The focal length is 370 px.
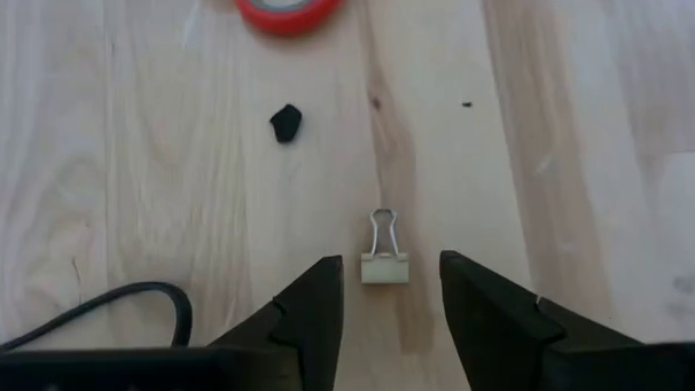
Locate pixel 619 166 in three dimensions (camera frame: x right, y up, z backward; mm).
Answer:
(103, 11, -137)

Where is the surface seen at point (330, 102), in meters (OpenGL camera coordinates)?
(-0.006, 0.035, -0.140)

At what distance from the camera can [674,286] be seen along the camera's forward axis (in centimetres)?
13.1

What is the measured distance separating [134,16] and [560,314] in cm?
16.9

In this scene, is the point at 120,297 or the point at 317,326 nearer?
the point at 317,326

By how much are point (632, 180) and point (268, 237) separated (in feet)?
0.449

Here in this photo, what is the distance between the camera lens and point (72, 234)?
0.131m

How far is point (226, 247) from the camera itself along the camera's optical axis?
0.431 ft

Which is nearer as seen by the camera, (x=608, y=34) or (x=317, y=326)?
(x=317, y=326)

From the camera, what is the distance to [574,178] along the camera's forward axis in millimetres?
136

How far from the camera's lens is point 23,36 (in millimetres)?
142

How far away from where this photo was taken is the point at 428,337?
128mm

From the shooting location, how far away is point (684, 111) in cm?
14.1

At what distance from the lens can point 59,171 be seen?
134 mm

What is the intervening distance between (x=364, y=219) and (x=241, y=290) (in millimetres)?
49

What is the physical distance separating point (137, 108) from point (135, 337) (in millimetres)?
82
